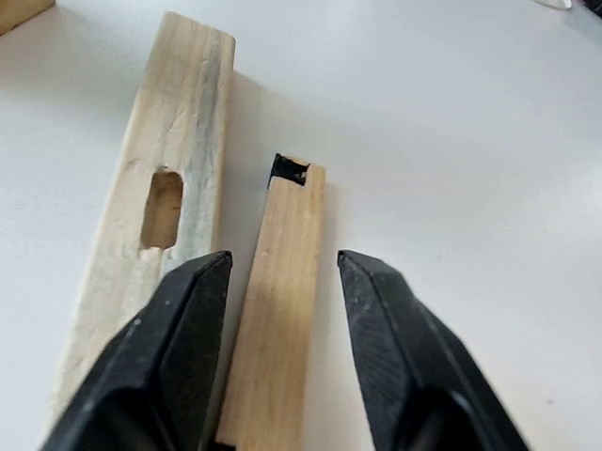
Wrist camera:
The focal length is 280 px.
Query: Looking at this photo, what's the depth of the short crossbar at (287, 283) (mm)? Return JSON.
Result: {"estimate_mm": 108}
Query: Give me the depth of point (217, 349). [mm] Return JSON.
Result: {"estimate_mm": 88}
Query: Does point (309, 369) fall at a range of less than 70 mm from the camera? Return JSON.
Result: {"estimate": false}
